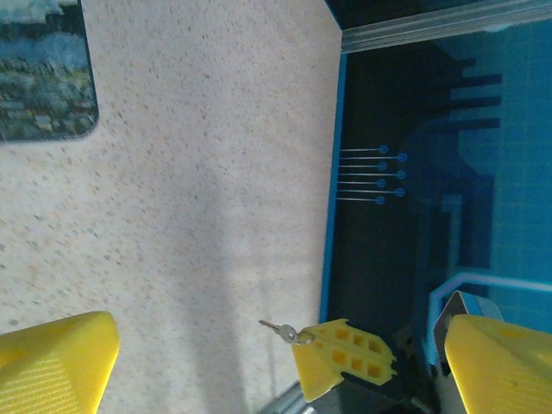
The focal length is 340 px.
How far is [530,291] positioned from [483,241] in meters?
0.11

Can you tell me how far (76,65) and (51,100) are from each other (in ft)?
0.07

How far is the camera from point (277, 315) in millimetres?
521

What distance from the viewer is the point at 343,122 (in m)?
0.78

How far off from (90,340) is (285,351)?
0.52m

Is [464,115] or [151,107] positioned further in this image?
[464,115]

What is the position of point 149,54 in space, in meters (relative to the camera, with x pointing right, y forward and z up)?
(-0.110, 0.289, 0.132)

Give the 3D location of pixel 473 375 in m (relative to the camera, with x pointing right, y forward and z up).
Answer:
(0.048, 0.080, -0.041)

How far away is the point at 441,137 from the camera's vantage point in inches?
26.46

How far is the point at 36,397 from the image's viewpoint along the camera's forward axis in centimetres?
6.4

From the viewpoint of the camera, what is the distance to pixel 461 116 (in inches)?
25.92

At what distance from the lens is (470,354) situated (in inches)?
3.22

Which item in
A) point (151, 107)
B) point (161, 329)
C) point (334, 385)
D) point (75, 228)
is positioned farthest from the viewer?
point (161, 329)

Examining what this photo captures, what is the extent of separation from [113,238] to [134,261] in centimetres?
3.0

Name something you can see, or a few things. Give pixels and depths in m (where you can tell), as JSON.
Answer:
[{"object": "tin", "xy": [43, 69], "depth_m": 0.149}, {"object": "key", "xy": [278, 329]}]

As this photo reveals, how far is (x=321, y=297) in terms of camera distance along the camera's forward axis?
68.7 centimetres

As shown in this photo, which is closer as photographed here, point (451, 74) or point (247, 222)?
point (247, 222)

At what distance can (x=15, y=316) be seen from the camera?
0.688 feet
